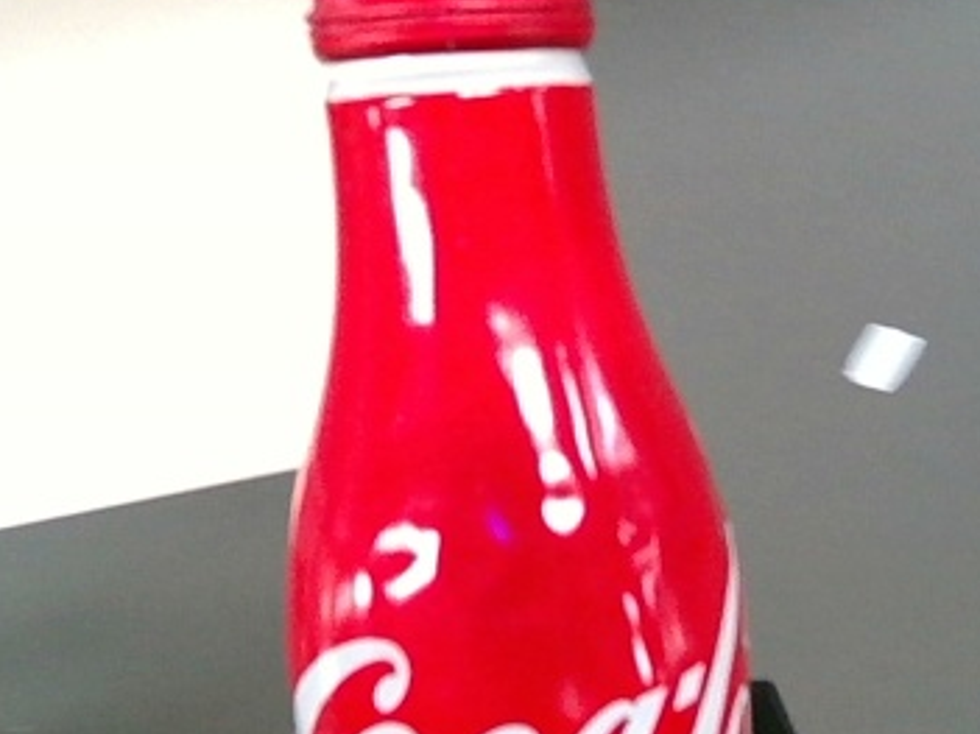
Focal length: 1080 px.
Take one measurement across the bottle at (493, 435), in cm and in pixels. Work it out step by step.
Actual size ~ 3.6 cm
Endpoints: (316, 435), (693, 435)
Apparent size = 693 - 316 = 377 px
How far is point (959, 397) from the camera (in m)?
0.512
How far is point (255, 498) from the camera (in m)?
0.536
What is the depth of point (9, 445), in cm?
53.4
